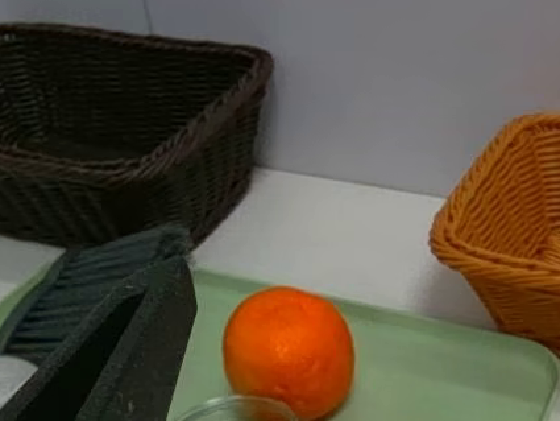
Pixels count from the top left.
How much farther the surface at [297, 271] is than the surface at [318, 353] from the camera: sixteen centimetres.
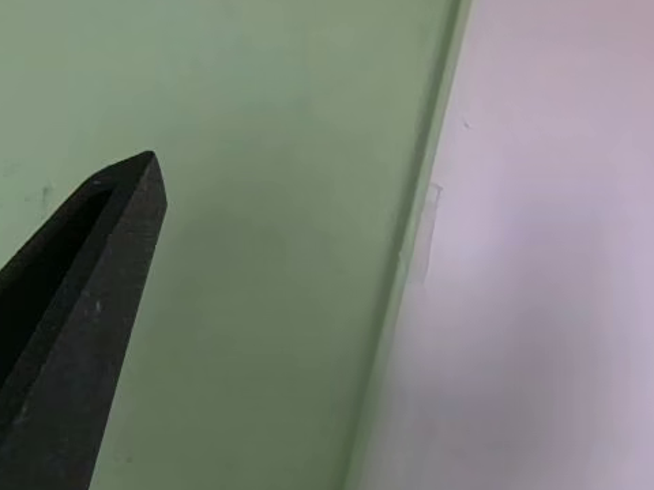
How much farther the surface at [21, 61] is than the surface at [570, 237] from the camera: four centimetres.
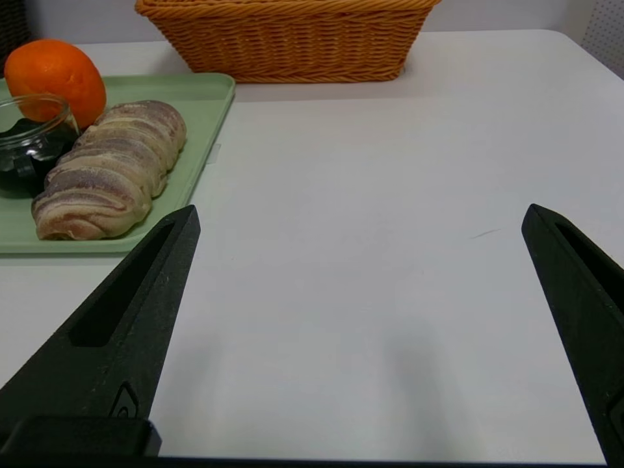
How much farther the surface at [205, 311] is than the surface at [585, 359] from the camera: fifteen centimetres.
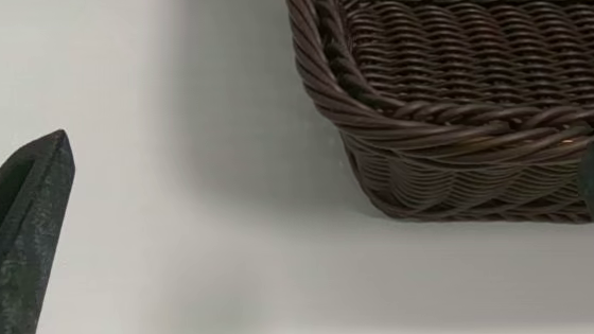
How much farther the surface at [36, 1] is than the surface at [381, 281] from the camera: ten centimetres.
